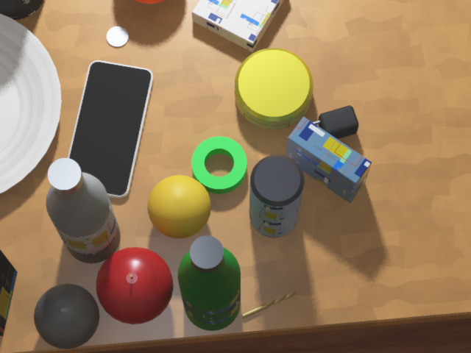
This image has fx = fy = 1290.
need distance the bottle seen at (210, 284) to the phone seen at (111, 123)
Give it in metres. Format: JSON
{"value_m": 0.29}

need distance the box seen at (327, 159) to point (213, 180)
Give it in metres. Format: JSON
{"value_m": 0.13}

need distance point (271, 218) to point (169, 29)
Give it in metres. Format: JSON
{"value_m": 0.28}

